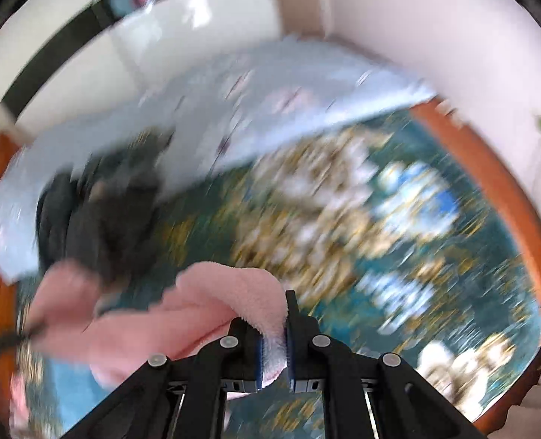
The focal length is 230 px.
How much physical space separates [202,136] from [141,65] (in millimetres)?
1005

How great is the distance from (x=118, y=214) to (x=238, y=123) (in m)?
0.389

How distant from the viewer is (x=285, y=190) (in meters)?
0.496

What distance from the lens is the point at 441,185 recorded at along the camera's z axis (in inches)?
16.70

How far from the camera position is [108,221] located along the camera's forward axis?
0.416 meters

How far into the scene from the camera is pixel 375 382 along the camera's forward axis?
5.6 cm

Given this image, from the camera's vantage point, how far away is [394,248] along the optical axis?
0.385 meters

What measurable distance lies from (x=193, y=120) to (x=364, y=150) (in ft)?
1.708

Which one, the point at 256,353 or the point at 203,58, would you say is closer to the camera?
the point at 256,353

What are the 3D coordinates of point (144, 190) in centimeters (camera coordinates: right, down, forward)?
(-31.7, -7.9, 51.8)

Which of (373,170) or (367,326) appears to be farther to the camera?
(373,170)

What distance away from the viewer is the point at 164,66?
3.504 feet

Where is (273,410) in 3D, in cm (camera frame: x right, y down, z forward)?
(0.5, 29.8, 27.0)

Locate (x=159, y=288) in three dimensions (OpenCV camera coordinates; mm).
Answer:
(-238, 143, 436)

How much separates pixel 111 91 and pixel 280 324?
64.50 inches

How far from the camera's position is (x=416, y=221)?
399 mm

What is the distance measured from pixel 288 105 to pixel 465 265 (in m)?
0.592

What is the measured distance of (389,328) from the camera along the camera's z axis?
317 mm

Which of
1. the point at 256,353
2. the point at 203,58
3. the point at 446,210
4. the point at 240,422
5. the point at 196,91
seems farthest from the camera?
the point at 203,58

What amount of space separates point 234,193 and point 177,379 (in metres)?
0.477

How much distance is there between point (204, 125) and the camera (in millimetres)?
631

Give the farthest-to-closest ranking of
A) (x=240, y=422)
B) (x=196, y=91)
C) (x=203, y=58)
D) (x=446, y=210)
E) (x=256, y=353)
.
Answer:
(x=203, y=58), (x=196, y=91), (x=446, y=210), (x=240, y=422), (x=256, y=353)

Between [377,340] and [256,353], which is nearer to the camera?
[256,353]
